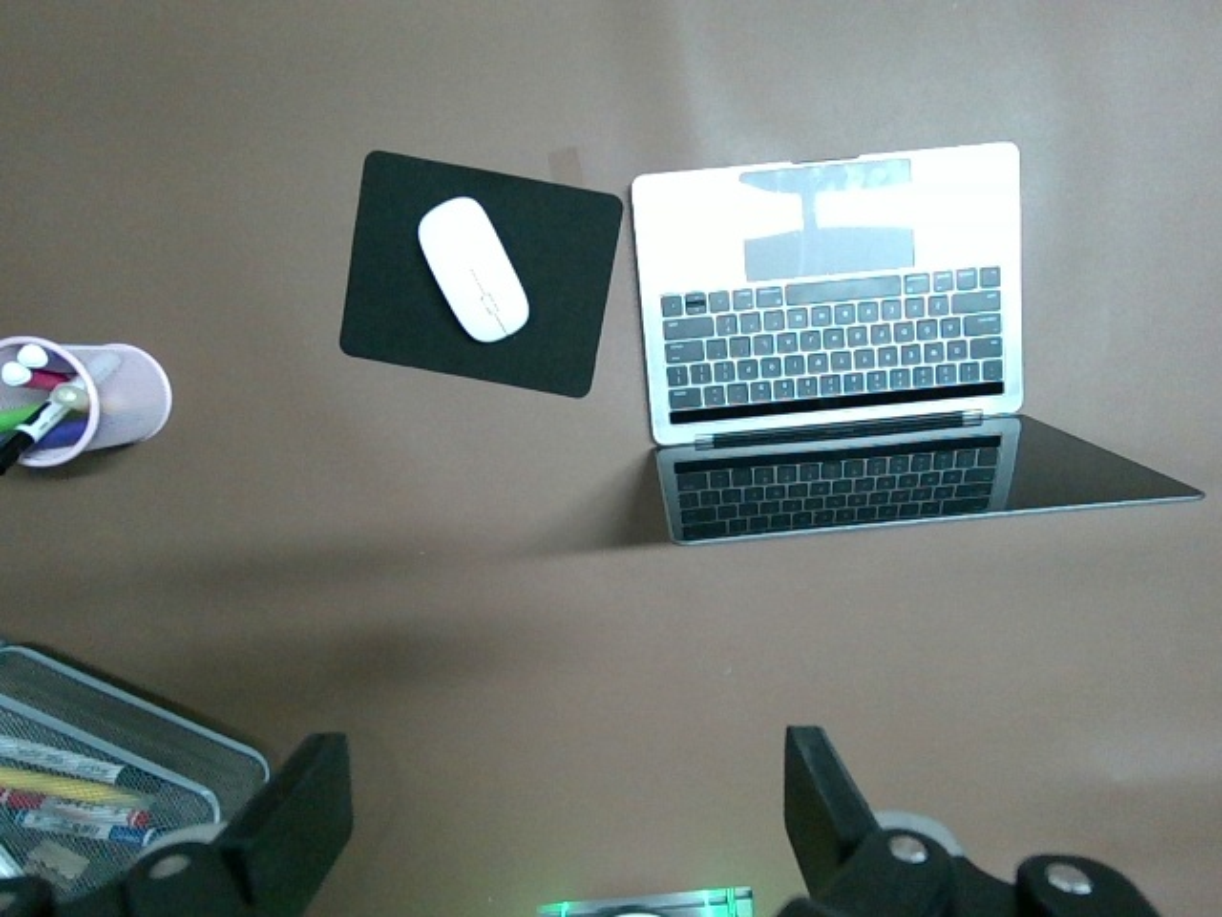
camera-to-laptop seen at (833, 304) distance (centimeters) = 58.7
the white mouse estimated length (centimeters) = 11.3
grip width for the white mouse (centimeters) = 5.6
breadth of the laptop seen at (833, 304) (centimeters) = 30.2
the white mouse z-depth (centimeters) = 57.0
